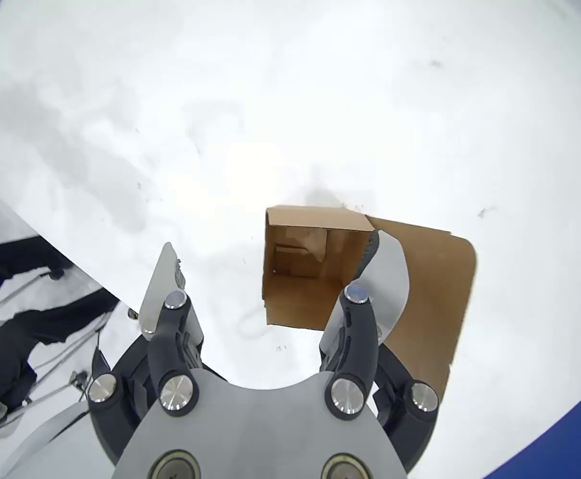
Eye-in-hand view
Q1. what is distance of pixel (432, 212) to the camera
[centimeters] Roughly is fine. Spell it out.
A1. twenty-six centimetres

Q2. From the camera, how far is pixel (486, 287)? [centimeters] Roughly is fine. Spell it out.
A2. twenty-seven centimetres

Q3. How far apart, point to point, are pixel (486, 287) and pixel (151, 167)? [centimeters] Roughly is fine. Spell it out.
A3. forty-three centimetres

